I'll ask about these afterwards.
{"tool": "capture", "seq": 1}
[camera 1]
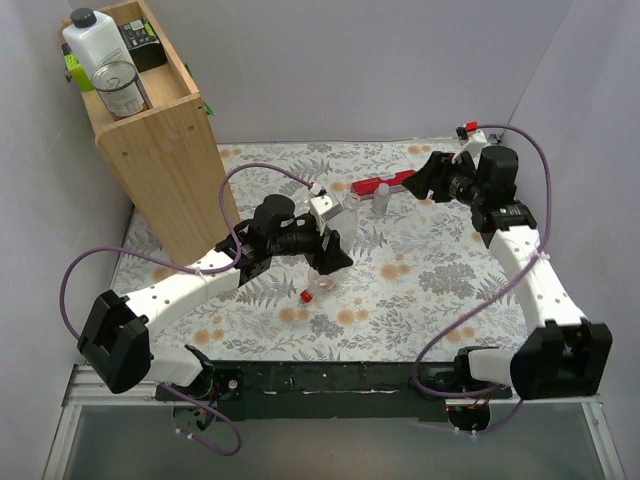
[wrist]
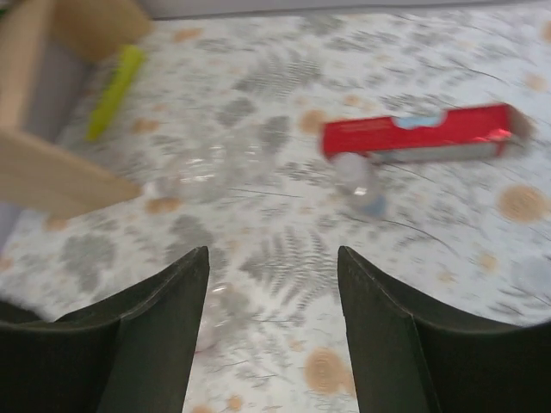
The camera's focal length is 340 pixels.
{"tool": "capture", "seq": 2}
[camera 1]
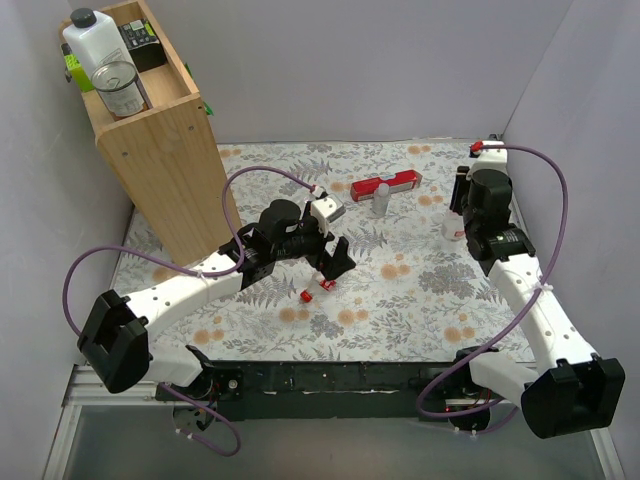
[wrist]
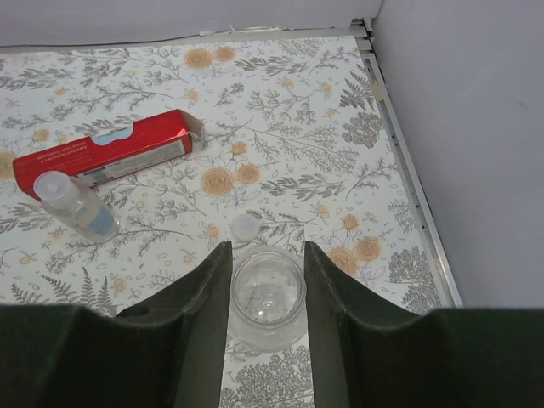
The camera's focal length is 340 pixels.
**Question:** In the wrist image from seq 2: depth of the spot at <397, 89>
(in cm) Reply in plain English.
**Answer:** It's about 51.7 cm away.

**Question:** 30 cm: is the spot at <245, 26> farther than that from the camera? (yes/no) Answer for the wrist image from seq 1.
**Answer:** Yes.

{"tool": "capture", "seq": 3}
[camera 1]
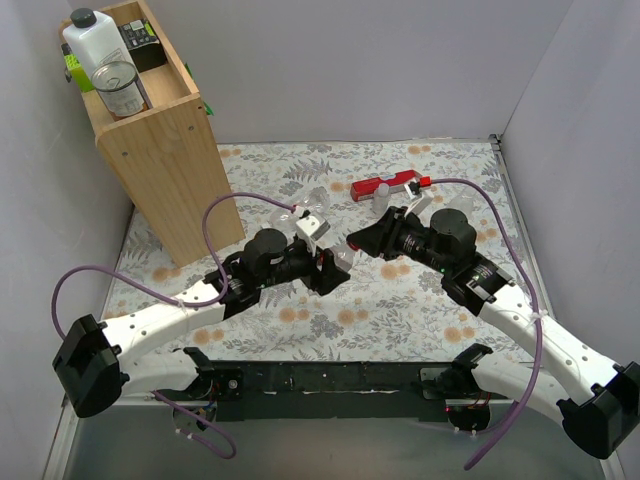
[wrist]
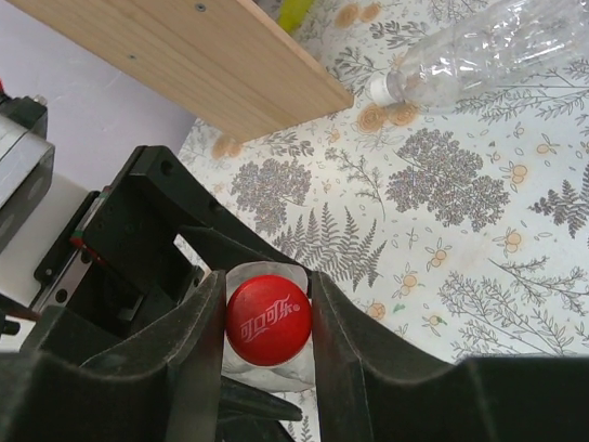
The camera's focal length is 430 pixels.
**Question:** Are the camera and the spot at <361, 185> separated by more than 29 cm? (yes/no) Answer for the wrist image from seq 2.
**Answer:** Yes.

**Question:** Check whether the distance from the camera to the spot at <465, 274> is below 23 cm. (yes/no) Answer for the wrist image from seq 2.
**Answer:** No.

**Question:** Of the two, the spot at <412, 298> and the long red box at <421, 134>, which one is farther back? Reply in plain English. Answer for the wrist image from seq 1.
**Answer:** My answer is the long red box at <421, 134>.

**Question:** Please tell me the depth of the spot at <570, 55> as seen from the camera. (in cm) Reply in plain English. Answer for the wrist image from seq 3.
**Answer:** 36.9 cm from the camera.

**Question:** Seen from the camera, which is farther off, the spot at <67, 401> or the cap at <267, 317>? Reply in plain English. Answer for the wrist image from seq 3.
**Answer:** The cap at <267, 317> lies farther out.

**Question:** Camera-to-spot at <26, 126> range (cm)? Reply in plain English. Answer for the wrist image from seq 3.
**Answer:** 15.2 cm from the camera.

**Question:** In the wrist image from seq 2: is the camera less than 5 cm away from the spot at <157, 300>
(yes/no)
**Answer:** No.

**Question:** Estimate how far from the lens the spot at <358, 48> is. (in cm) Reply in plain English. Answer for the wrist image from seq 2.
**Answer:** It's 53.8 cm away.

